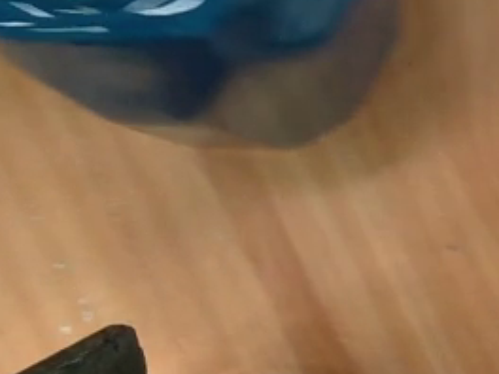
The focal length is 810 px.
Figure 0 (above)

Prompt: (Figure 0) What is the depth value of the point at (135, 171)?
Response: 233 millimeters

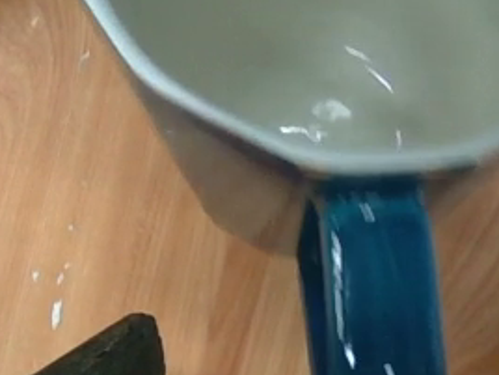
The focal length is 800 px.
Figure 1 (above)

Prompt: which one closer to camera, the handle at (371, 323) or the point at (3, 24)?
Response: the handle at (371, 323)

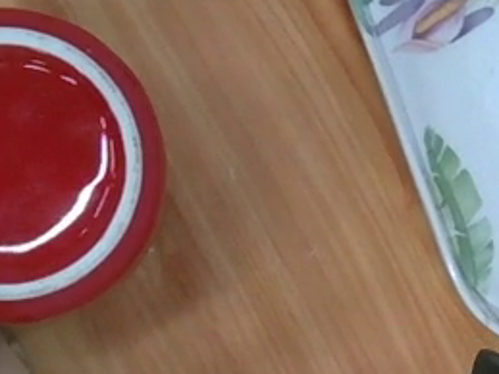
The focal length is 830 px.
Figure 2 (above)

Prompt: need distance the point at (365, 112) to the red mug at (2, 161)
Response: 150 millimeters

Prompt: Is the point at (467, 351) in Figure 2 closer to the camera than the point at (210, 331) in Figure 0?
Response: no

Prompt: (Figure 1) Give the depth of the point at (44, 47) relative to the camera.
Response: 259 millimeters

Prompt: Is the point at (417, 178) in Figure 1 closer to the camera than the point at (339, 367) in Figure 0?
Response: yes

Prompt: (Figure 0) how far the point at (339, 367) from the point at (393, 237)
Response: 40 millimeters

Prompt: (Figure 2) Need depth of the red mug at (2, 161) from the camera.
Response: 212 millimeters

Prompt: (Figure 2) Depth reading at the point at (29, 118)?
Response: 214 millimeters

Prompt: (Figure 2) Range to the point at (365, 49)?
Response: 318 millimeters

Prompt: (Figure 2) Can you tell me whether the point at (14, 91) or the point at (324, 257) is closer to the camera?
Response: the point at (14, 91)

